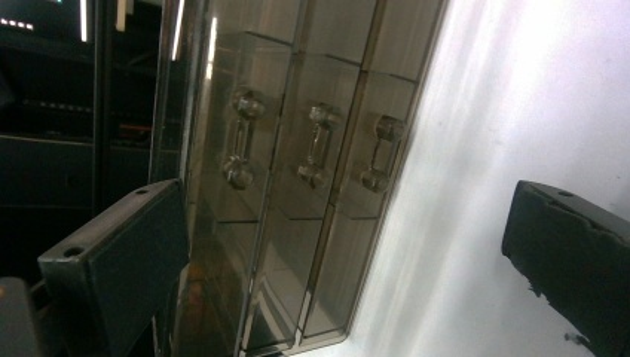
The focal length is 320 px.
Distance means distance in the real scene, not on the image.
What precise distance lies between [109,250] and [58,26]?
1.422 m

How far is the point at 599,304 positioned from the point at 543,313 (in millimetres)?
57

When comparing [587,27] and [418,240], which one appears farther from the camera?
[418,240]

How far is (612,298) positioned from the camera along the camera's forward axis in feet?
0.199

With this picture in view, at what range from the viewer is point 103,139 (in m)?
0.929

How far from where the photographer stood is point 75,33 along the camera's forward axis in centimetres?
111.5

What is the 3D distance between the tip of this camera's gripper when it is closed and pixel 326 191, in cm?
3.5

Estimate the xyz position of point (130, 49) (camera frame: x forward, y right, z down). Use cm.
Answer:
(129.0, -74.6, -52.0)

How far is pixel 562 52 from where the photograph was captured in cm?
10.8

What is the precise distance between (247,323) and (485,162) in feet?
0.418

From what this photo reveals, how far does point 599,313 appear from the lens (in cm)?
6.3

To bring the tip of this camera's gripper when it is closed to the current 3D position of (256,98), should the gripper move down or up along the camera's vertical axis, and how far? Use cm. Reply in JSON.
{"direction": "up", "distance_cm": 3.4}

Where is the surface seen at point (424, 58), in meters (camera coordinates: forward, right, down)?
(0.150, 0.051, -0.056)

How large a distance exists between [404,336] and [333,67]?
5.26 inches

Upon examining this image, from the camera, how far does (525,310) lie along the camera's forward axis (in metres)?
0.115

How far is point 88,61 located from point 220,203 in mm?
1401

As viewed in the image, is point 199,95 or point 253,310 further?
point 253,310

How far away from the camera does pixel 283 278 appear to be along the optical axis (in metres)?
0.154

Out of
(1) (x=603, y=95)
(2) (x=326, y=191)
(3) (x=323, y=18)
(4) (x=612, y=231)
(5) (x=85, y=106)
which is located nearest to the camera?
(4) (x=612, y=231)

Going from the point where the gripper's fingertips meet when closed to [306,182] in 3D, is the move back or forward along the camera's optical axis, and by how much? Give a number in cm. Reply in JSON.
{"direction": "forward", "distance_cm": 2.8}

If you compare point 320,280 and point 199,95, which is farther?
point 320,280

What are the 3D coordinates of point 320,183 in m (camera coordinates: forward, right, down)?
(0.145, 0.002, 0.002)

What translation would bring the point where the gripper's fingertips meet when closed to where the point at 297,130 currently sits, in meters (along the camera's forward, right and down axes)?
(0.018, -0.017, -0.027)

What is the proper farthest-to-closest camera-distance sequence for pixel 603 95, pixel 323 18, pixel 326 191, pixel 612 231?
pixel 326 191, pixel 323 18, pixel 603 95, pixel 612 231

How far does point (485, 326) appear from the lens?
12.7 centimetres

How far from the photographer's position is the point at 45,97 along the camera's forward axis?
1178mm
